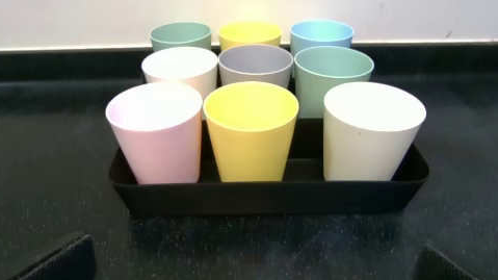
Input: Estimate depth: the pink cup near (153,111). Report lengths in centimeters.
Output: 29.0 centimeters
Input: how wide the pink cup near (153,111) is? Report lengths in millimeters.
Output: 66 millimeters
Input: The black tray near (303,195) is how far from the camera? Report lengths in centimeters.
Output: 27.6 centimeters
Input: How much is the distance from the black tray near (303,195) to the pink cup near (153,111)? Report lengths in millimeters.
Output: 145 millimeters
